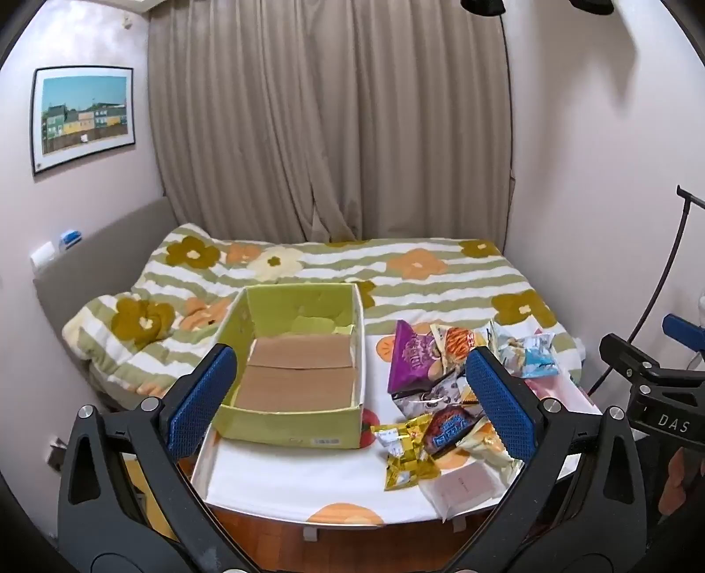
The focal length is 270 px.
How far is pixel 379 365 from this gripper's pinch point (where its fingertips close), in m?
0.413

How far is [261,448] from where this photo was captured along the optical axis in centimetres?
36.6

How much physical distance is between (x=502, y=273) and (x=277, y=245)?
1101mm

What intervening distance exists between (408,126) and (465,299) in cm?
90.0

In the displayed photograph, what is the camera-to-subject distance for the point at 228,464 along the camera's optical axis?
332 mm

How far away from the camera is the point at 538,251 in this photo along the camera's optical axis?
43.60 inches

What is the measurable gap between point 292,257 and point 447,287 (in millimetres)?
724

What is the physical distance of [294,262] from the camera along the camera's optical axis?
4.124ft

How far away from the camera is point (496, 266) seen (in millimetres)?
1094

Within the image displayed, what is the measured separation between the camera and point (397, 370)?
460mm

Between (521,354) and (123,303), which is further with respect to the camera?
(123,303)

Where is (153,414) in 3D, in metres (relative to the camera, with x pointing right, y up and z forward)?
(-0.064, -0.046, 0.061)

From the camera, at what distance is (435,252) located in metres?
1.256

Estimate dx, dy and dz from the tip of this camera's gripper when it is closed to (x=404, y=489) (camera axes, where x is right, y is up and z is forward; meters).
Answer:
(0.075, -0.280, 0.165)

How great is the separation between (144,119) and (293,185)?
1065mm

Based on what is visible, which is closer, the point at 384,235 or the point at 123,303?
the point at 123,303

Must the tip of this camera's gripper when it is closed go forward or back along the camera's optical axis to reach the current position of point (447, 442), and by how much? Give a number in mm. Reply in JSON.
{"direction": "forward", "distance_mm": 188}

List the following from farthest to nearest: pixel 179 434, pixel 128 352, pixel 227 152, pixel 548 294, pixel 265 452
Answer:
pixel 227 152, pixel 548 294, pixel 128 352, pixel 265 452, pixel 179 434

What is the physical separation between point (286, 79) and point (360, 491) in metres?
1.530

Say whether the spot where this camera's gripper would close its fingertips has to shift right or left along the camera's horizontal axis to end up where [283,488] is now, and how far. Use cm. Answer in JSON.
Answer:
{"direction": "left", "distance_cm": 10.4}

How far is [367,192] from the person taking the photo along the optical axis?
4.712ft

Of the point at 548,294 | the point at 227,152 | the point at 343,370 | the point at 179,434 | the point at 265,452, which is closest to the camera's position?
the point at 179,434

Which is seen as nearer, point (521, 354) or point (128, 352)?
point (521, 354)

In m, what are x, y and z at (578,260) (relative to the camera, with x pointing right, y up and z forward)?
(0.903, 0.043, 0.808)

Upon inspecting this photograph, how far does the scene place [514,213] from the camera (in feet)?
4.266

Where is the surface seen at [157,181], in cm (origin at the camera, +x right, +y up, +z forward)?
(-115.6, 53.6, 125.1)

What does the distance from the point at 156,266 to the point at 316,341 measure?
99.0 centimetres
